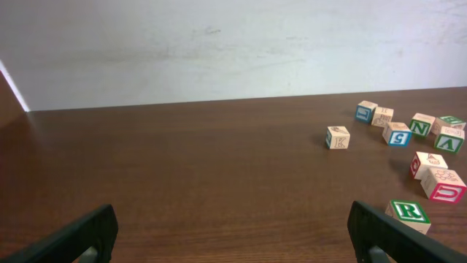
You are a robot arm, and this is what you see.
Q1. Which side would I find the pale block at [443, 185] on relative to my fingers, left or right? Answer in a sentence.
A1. With respect to the fingers, the pale block at [443, 185] is located on the right.

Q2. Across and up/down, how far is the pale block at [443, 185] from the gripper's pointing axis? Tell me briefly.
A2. Go 10.2 inches right and 4.6 inches down.

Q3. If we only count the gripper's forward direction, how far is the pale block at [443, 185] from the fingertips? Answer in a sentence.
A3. Projected onto the approach axis, the distance from the fingertips to the pale block at [443, 185] comes to 6.4 inches.

